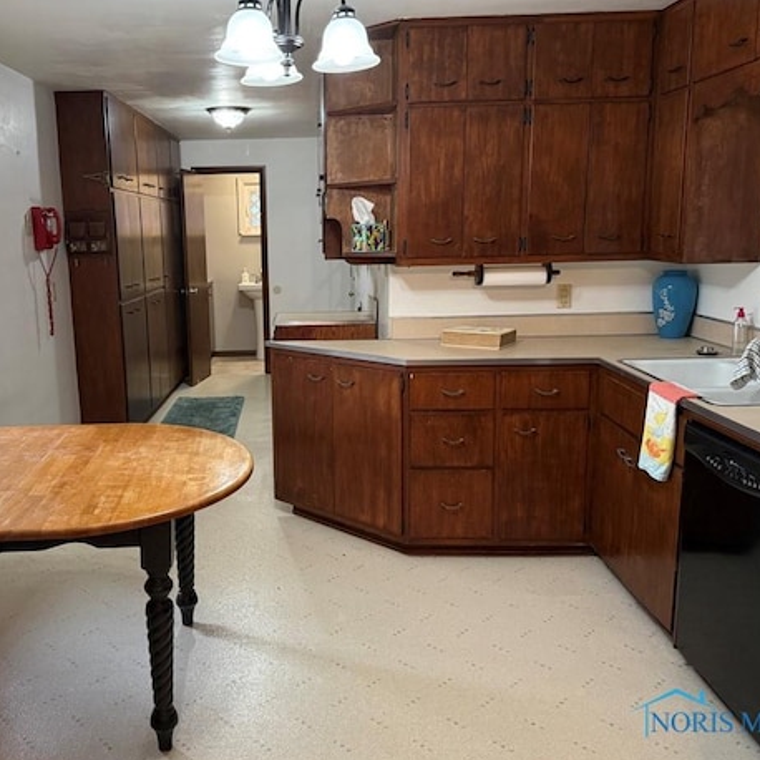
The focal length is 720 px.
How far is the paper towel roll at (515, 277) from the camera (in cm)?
350.0
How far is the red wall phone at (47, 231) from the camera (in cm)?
415.6
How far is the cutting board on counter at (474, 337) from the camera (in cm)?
326.6
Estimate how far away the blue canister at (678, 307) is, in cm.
341.4
